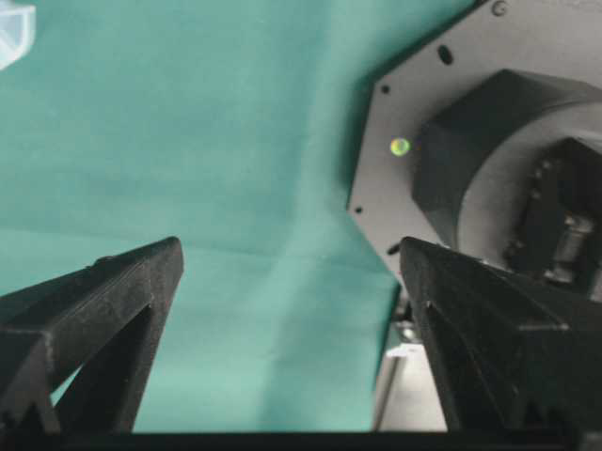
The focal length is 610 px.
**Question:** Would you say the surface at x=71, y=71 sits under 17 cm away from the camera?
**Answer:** No

